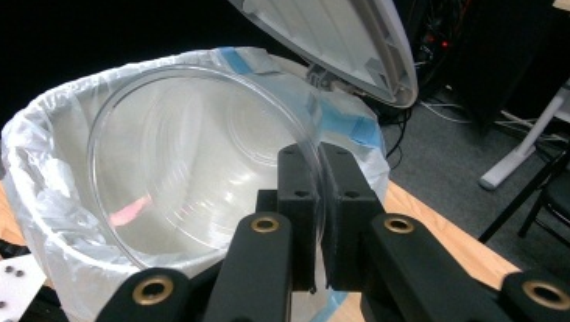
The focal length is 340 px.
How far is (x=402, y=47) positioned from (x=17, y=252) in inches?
11.22

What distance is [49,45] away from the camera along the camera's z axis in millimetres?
1202

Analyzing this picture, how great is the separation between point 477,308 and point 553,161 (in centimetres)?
105.2

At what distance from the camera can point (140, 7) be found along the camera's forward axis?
132.4 centimetres

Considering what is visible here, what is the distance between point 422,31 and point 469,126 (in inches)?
23.45

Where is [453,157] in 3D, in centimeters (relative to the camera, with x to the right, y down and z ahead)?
(81.1, -1.5, 163.6)

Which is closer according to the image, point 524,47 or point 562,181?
point 562,181

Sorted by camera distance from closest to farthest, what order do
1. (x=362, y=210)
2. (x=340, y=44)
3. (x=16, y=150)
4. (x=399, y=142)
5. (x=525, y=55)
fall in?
1. (x=362, y=210)
2. (x=16, y=150)
3. (x=340, y=44)
4. (x=525, y=55)
5. (x=399, y=142)

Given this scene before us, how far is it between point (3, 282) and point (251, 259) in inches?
9.56

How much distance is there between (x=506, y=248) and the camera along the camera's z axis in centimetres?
123.9

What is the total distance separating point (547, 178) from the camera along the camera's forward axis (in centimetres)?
89.0

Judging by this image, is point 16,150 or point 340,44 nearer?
point 16,150

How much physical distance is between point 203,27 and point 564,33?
1591 millimetres

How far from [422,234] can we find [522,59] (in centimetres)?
167.2

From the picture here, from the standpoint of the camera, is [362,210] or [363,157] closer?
[362,210]

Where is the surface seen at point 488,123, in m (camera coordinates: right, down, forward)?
(0.974, -0.179, 1.631)

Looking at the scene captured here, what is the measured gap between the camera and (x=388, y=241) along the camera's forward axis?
0.214ft

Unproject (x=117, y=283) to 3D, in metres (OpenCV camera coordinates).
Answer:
(-0.068, 0.050, 0.136)

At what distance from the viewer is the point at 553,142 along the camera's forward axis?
171.0 cm

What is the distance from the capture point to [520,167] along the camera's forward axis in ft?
5.347

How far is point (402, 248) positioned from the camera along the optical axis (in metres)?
0.063

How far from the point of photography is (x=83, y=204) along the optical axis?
6.82 inches

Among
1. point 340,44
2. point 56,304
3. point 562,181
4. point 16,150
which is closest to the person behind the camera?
point 16,150
